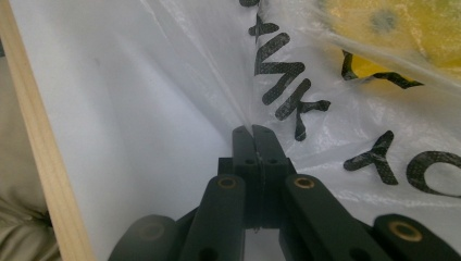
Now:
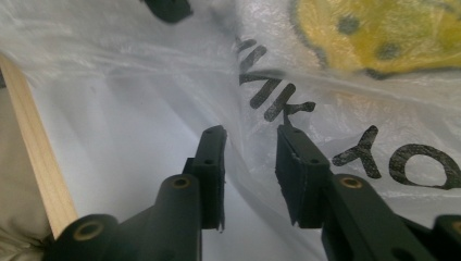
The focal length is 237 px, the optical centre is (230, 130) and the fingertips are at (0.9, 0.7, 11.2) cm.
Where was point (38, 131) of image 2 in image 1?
[37, 105]
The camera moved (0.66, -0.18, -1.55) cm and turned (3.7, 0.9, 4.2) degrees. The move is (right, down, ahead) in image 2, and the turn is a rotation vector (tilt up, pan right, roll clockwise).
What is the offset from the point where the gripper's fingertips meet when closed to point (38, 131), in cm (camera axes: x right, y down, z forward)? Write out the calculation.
Same point in image 1: (37, 105)
Lens distortion: small
With the camera's turn undone = (37, 105) rotated by (-3.7, -0.9, -4.2) degrees = (31, 135)
Shift in x = 31 - 38 = -7 px, too small to triangulate
Depth ≈ 15.1 cm
Right of the camera = (x - centre x) * depth / focal length = (38 - 230) * 15.1 / 237 = -12.2 cm
Down from the camera = (y - centre y) * depth / focal length = (131 - 130) * 15.1 / 237 = 0.1 cm
Offset = (right, down, depth) - fingertips = (-12.2, 0.1, 15.1) - (0.9, 0.7, 11.2) = (-13.1, -0.6, 3.9) cm
Between the fingers? no
